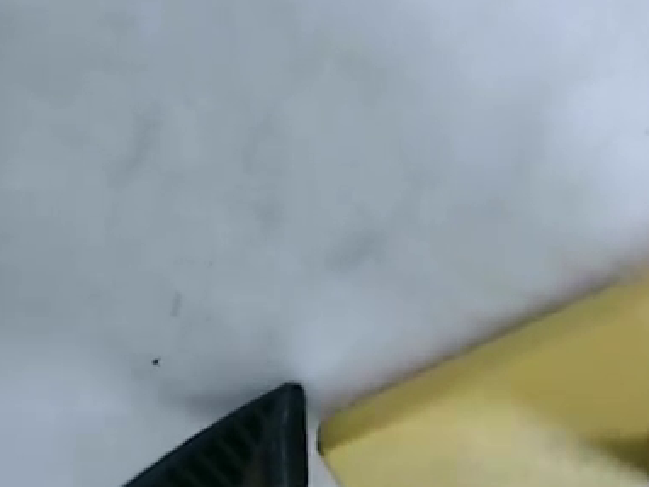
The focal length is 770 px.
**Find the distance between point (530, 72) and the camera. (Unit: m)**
0.116m

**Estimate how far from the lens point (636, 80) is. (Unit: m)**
0.117m

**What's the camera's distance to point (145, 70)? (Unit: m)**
0.115m

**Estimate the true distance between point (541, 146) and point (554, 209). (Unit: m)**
0.011m

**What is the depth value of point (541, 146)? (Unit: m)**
0.120m

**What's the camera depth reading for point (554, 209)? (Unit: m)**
0.124m

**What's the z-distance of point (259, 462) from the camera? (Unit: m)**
0.111m

